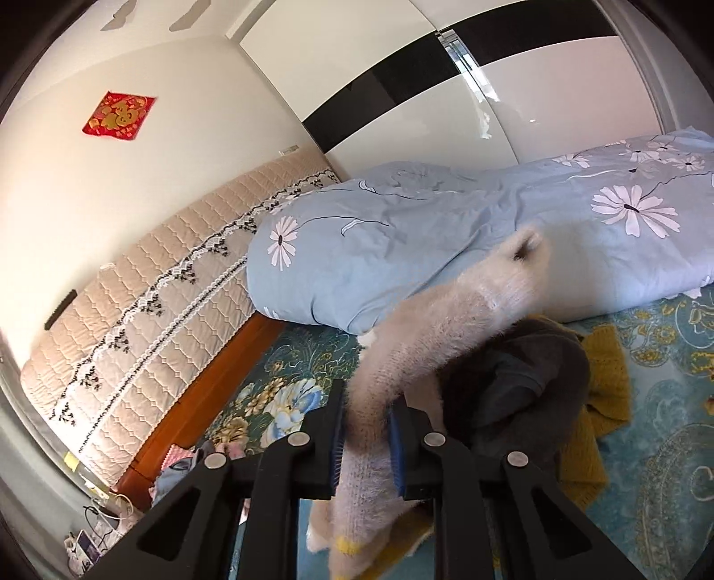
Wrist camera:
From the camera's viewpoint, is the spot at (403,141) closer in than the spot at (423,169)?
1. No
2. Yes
1
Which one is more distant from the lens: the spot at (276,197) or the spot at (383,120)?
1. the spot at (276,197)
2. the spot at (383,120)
2
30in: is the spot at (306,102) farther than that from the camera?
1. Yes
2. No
1
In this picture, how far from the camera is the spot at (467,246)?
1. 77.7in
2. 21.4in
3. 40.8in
2
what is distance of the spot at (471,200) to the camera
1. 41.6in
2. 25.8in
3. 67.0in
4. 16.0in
2
